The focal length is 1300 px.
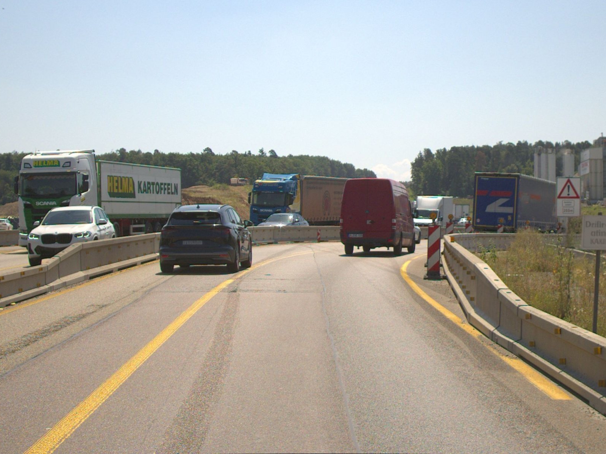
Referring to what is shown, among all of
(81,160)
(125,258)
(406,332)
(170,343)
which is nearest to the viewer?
(170,343)

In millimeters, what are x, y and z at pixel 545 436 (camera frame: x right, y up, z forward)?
(1641, -1409, 8766)

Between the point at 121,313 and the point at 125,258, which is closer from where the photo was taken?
the point at 121,313

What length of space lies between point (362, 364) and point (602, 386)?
9.22ft

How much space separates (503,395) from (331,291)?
12654mm

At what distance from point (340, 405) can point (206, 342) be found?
460cm

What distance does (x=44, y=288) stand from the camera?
22444 millimetres

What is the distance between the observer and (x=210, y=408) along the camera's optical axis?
978cm

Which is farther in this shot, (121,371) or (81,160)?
(81,160)

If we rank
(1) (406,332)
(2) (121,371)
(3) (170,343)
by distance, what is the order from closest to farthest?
(2) (121,371) < (3) (170,343) < (1) (406,332)

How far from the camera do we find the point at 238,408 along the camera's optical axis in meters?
9.75

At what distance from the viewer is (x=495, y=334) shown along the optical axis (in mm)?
15762

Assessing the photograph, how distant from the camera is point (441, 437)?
8610 mm

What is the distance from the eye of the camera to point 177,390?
417 inches

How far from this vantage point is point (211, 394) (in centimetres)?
1053

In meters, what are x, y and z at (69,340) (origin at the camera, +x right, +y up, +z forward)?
(-2.62, -1.27, 14.63)

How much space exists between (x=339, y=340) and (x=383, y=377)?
10.3 ft

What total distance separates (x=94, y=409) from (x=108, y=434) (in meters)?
1.16

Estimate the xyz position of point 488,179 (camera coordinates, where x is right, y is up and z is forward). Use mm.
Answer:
(10436, 2690, 73106)

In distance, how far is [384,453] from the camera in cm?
789

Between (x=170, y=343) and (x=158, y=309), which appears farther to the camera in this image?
(x=158, y=309)

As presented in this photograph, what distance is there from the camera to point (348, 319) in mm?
17815

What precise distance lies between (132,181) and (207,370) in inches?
1725
